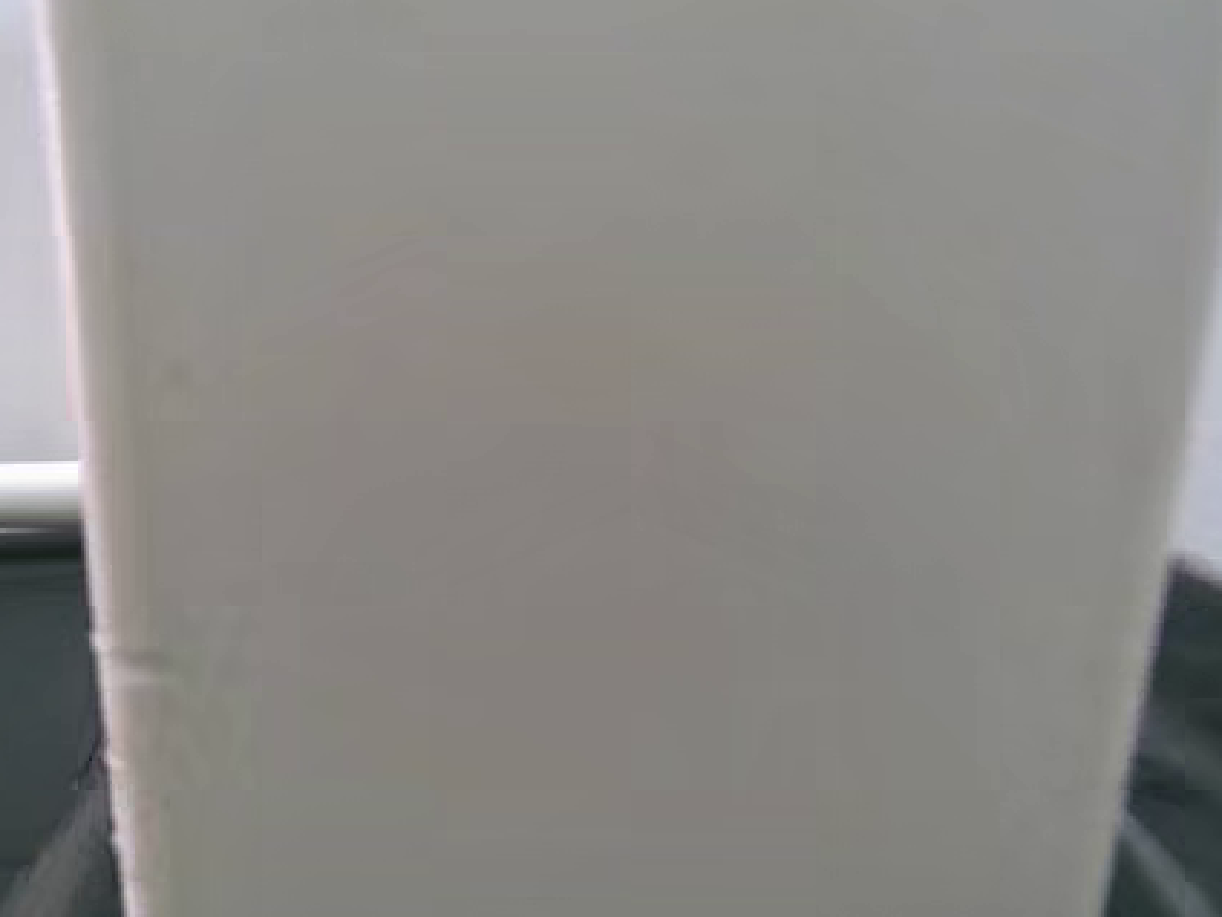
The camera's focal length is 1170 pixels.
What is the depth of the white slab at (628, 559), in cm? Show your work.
Actual size ~ 5.1 cm
Edges: (90, 559), (1168, 559)
Size in the image = 1168 - 90 = 1078 px
Depth = focal length * actual size / size in the image = 1170 * 5.1 / 1078 = 5.5 cm
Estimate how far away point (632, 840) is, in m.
0.06
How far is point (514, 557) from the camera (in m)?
0.06
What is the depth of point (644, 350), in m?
0.05
